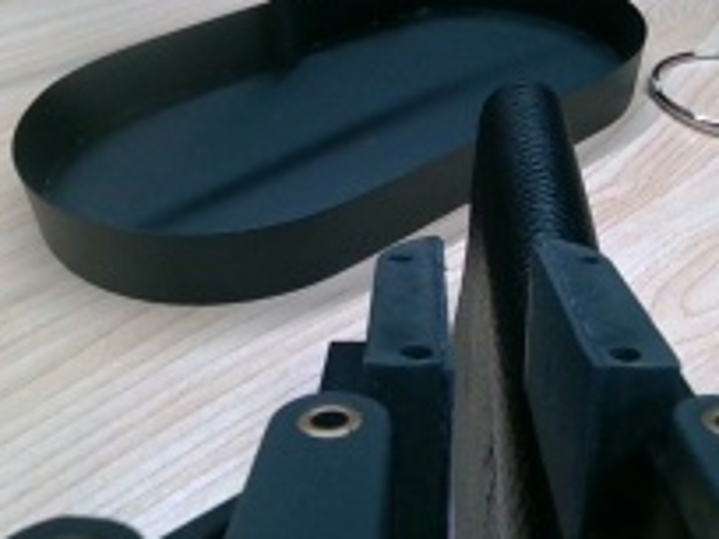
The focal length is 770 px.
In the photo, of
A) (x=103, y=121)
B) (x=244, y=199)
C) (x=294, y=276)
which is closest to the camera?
(x=294, y=276)

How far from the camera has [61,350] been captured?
248 mm

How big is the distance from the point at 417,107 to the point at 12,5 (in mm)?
269

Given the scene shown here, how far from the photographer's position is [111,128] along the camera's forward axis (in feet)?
1.13

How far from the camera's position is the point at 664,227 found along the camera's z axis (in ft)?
0.94

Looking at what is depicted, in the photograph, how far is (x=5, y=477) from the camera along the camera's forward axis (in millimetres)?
213

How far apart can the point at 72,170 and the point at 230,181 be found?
0.07 metres

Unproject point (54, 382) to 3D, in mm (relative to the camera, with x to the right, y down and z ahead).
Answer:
(-92, 34, 238)

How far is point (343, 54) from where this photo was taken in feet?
1.31

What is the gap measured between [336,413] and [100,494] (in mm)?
156

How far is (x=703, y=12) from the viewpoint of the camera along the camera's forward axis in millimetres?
440

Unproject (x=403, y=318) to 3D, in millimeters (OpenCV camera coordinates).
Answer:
(5, 6, 87)

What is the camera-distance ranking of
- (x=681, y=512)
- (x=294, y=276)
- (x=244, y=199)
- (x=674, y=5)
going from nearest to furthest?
(x=681, y=512) → (x=294, y=276) → (x=244, y=199) → (x=674, y=5)

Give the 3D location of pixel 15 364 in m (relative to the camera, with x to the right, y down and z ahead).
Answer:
(-0.106, 0.029, 0.245)

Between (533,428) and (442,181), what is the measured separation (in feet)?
0.62

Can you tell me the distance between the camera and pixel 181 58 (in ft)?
1.17

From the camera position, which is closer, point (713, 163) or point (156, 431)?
point (156, 431)

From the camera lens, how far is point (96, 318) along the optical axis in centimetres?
25.9

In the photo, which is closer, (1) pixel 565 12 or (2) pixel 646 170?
(2) pixel 646 170

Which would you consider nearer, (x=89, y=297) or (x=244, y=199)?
(x=89, y=297)

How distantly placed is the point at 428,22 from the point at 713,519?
15.69 inches

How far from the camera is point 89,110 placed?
0.34 metres
